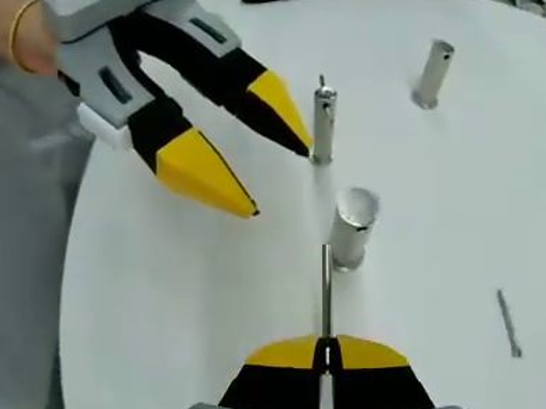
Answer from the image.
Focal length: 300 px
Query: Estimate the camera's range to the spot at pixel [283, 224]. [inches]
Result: 7.8 inches
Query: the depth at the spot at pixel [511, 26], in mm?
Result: 338 millimetres
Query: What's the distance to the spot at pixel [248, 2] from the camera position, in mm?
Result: 377 millimetres
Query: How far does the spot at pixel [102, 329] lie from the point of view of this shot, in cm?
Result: 17.3 centimetres
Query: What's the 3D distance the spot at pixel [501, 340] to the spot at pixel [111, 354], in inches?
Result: 10.3 inches
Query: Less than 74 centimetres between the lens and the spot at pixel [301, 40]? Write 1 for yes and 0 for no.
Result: 1
